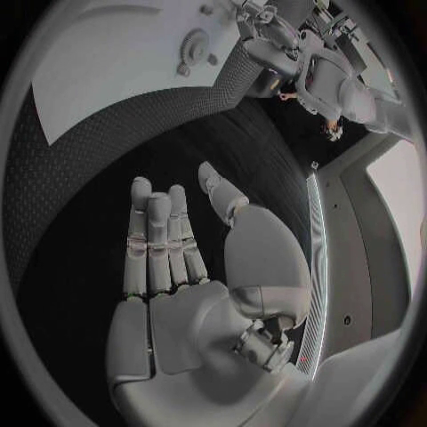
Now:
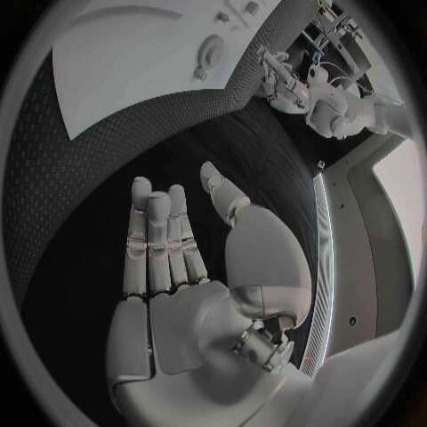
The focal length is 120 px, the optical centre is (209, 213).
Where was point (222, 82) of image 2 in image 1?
[210, 79]
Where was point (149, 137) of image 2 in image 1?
[132, 137]
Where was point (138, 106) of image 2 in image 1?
[118, 105]
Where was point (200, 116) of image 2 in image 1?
[188, 115]
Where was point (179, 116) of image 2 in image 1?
[164, 115]
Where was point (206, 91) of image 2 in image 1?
[194, 88]
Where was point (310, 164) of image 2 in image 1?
[303, 164]
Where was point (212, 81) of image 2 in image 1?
[197, 78]
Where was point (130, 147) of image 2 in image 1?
[112, 148]
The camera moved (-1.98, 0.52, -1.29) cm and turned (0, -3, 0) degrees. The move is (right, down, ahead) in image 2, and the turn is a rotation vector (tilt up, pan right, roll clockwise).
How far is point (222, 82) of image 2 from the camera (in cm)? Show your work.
Same point in image 1: (210, 79)
Lens distortion: too large to triangulate
Estimated depth ≈ 27.5 cm
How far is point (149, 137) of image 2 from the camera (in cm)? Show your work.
Same point in image 1: (132, 137)
Lens distortion: too large to triangulate
Estimated depth ≈ 23.1 cm
